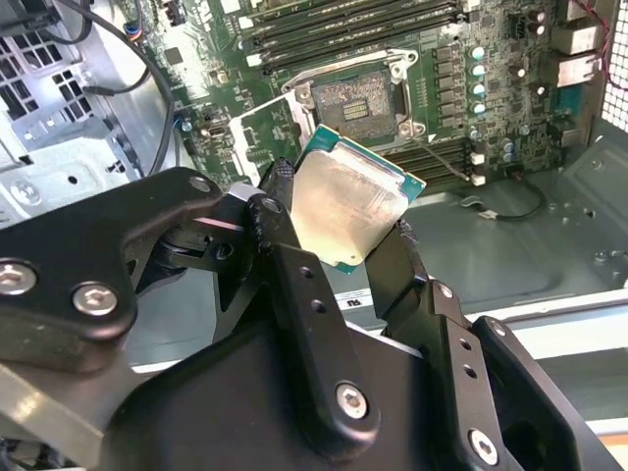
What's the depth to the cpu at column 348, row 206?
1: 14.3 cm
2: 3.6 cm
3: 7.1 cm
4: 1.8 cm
1
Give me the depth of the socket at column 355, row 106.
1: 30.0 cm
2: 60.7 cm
1
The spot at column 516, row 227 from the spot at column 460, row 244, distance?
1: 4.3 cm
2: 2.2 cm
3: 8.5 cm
1
